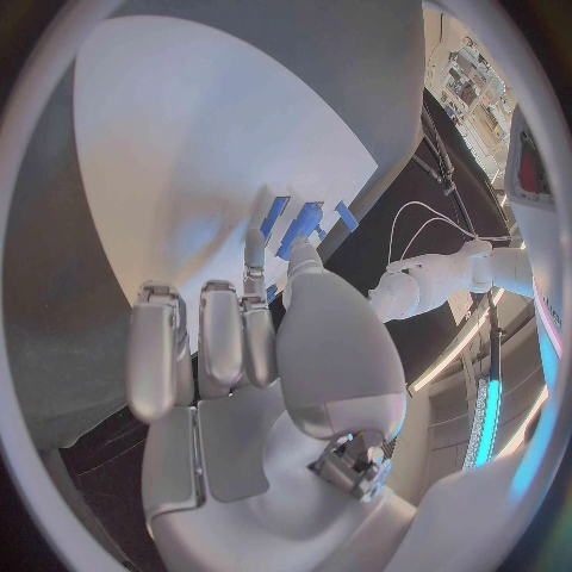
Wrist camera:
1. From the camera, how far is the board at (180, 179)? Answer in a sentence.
The camera's distance to the board at (180, 179) comes out to 64 millimetres.
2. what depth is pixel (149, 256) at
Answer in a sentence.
From the look of it, pixel (149, 256) is 80 millimetres from the camera.
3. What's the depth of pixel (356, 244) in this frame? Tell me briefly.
The camera sees pixel (356, 244) at a depth of 731 millimetres.
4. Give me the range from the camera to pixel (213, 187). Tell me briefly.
Pixel (213, 187) is at a depth of 83 millimetres.
